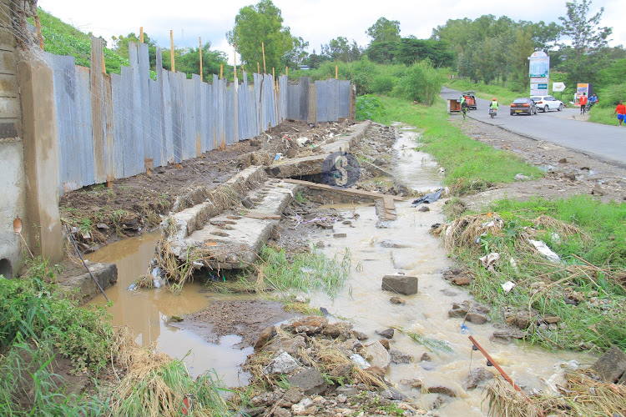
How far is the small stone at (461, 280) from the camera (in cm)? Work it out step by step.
Opposite edges: (451, 281), (470, 279)
Actual size ≈ 20.3 cm
Apparent size = √((470 - 451)² + (281 - 279)²) = 19 px
Focal length ≈ 500 px
Distance from the camera = focal length · actual size / apparent size = 500 · 20.3 / 19 = 534.2 cm
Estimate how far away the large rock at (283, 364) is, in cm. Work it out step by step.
Opposite edges: (265, 367), (299, 367)
Actual size ≈ 22.6 cm
Apparent size = 299 - 265 = 34 px
Distance from the camera = focal length · actual size / apparent size = 500 · 22.6 / 34 = 332.4 cm
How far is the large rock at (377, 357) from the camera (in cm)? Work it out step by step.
Opposite edges: (377, 341), (377, 367)
Actual size ≈ 19.0 cm
Apparent size = 367 - 341 = 26 px
Distance from the camera = focal length · actual size / apparent size = 500 · 19.0 / 26 = 365.4 cm
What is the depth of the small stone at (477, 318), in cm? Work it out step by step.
Opposite edges: (465, 315), (487, 321)
Actual size ≈ 20.2 cm
Apparent size = √((487 - 465)² + (321 - 315)²) = 23 px
Distance from the camera = focal length · actual size / apparent size = 500 · 20.2 / 23 = 439.1 cm
